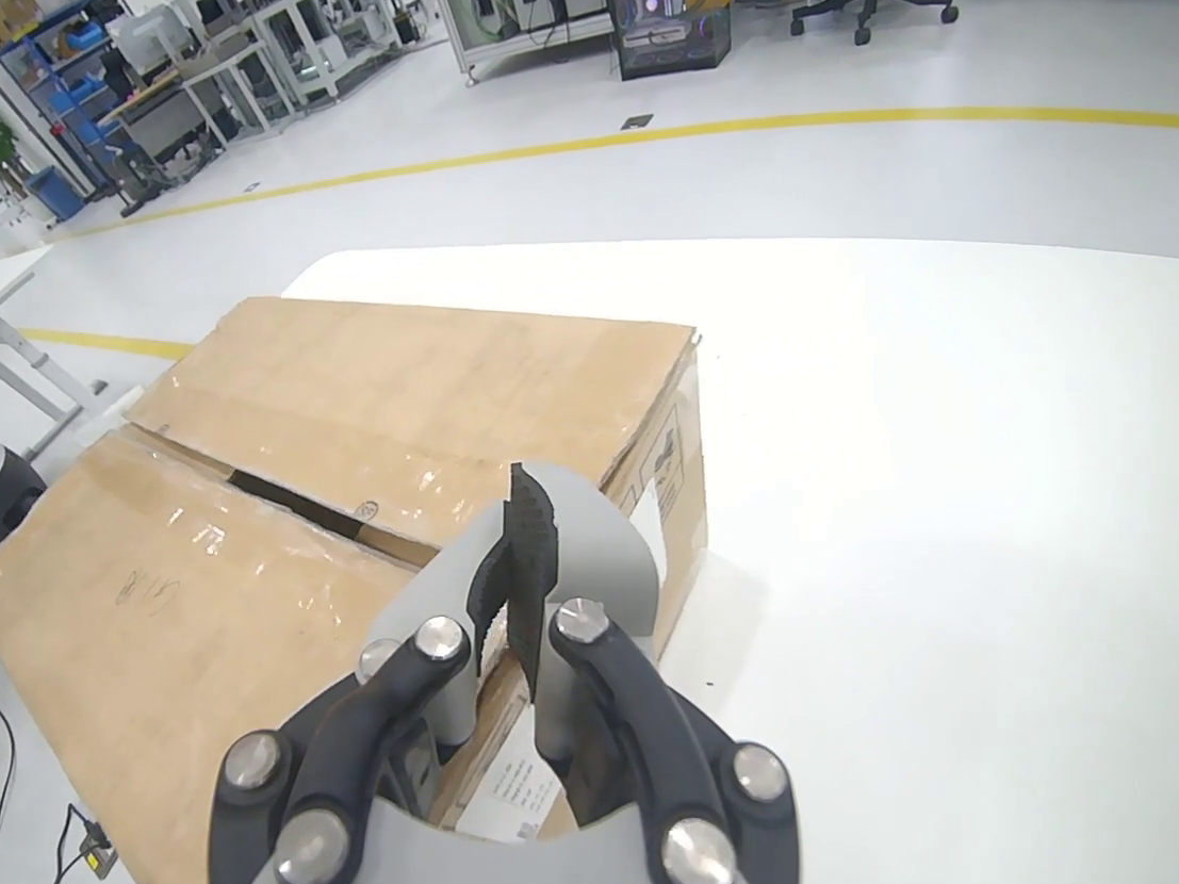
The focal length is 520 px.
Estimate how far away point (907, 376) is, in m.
0.33
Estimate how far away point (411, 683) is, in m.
0.08
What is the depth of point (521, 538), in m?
0.11
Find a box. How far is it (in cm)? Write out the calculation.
Position in the image: (208, 569)
Opposite edges: (53, 746), (669, 325)
Apparent span = sqrt((669 - 53)^2 + (746 - 325)^2) = 746 px
Physical span ≈ 27.4 cm
Distance from the camera = focal length * physical span / apparent span = 520 * 27.4 / 746 = 19.1 cm
